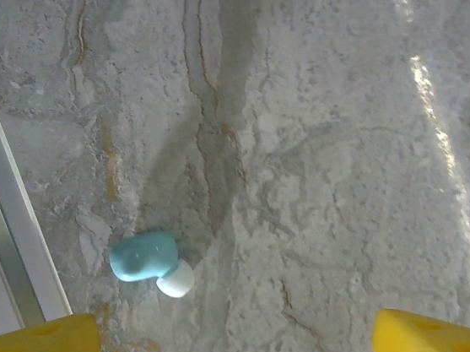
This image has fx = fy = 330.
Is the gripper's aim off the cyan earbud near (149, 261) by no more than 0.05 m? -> yep
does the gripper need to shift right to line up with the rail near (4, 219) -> nope
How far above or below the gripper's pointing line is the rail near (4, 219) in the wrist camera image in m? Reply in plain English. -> The up/down offset of the rail near (4, 219) from the tool axis, in the end effector's frame, is 0.018 m up.
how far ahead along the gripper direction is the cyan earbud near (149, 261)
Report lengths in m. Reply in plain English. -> Counting only the direction the gripper points, the cyan earbud near (149, 261) is ahead of the jaw tips by 0.016 m.
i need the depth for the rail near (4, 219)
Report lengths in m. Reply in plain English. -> From the viewpoint of this photo, the rail near (4, 219) is 0.114 m away.
